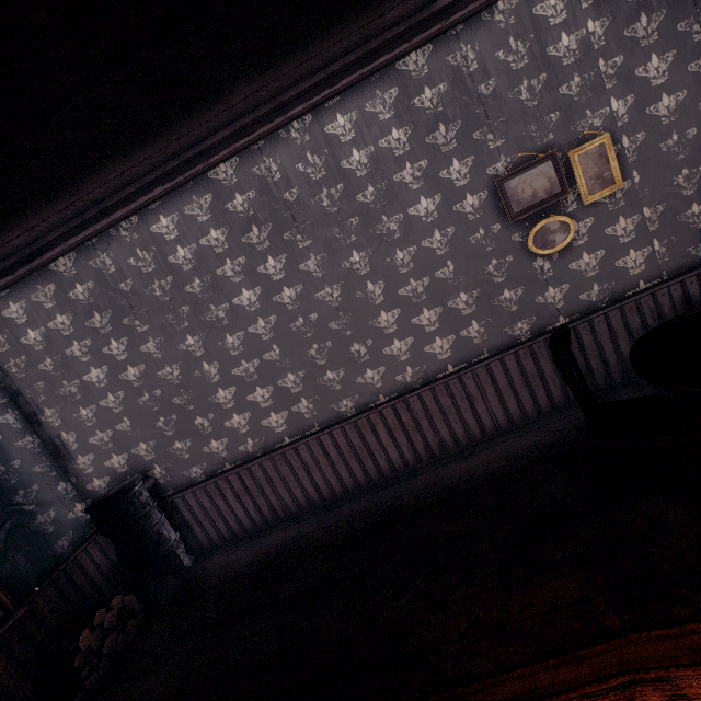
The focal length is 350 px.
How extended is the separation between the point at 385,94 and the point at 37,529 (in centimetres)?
566

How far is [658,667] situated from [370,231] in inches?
135

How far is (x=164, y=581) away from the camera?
13.8 feet

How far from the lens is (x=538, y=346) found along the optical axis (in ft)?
11.8

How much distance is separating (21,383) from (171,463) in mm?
1923

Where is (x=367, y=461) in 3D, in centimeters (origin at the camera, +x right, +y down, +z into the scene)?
(19, 127, 399)

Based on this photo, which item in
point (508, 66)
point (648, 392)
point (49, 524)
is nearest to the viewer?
point (508, 66)

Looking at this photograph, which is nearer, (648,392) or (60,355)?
(648,392)

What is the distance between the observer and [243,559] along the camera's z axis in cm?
388

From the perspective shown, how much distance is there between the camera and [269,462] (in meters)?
4.05

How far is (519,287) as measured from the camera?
3512 mm

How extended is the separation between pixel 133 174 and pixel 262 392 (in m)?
2.43

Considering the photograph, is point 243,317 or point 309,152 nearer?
point 309,152

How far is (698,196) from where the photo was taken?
3248 millimetres

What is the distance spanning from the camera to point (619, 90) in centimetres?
309

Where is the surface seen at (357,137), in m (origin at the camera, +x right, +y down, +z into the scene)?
(0.07, -2.00, 3.28)

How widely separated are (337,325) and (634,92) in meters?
3.37

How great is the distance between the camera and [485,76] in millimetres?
3121

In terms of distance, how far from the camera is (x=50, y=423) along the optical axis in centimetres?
413

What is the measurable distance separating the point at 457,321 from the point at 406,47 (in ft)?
8.10

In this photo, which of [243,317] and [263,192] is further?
[243,317]

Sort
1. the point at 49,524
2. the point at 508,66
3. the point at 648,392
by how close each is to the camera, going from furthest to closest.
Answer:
the point at 49,524 > the point at 648,392 > the point at 508,66

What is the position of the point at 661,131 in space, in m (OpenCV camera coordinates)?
(2.79, -1.96, 3.15)
